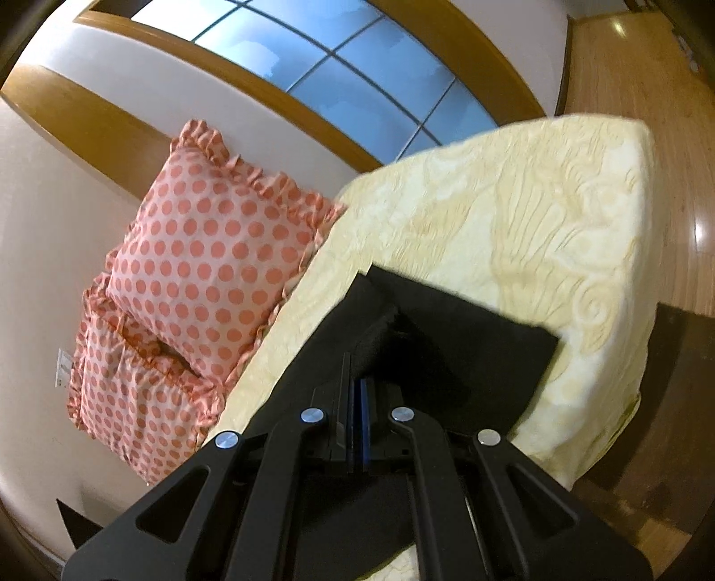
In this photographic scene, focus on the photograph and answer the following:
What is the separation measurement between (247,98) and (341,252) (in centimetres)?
52.0

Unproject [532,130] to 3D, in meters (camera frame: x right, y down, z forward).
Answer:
(0.145, -0.132, 0.166)

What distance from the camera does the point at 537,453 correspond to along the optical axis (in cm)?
7.8

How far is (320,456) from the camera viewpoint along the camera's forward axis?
65 mm

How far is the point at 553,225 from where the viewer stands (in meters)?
0.123

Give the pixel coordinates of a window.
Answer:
(339, 58)

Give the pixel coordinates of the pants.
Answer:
(380,339)

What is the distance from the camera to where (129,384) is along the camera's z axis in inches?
17.99

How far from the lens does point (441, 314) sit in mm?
156

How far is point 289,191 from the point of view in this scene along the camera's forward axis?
0.512 metres

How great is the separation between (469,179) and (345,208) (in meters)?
0.266

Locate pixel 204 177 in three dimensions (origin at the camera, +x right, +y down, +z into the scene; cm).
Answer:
(-28.1, -21.0, 42.6)

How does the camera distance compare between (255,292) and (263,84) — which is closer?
(255,292)

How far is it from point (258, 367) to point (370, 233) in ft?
0.894

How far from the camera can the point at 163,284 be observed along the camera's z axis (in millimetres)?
420

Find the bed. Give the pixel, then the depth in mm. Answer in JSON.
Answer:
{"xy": [513, 214], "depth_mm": 153}

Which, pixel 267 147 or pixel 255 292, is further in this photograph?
pixel 267 147

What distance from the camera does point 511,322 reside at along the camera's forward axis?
0.118 metres

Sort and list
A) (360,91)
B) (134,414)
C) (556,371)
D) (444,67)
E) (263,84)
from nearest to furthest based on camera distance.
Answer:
(556,371) < (134,414) < (263,84) < (360,91) < (444,67)

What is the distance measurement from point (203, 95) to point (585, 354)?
31.37 inches
